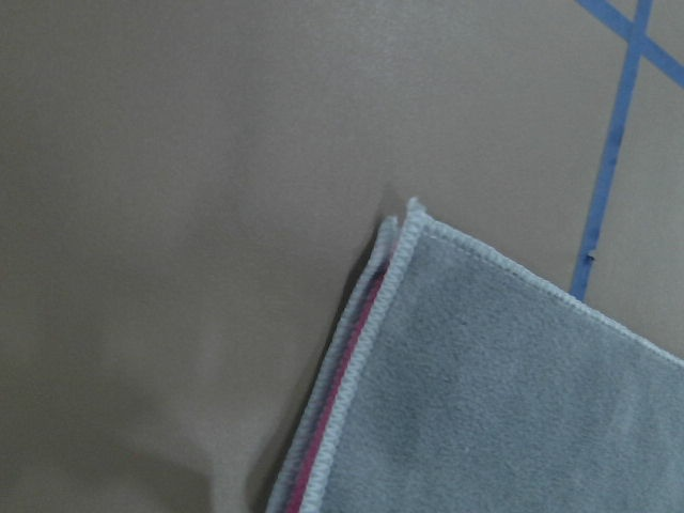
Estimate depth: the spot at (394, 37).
Roughly 0.174 m.

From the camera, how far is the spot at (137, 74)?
Roughly 0.139 m.

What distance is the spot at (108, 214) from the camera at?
Roughly 0.138 m.

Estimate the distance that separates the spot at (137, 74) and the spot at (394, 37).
Roughly 0.087 m.

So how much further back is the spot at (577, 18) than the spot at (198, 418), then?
Roughly 0.061 m.

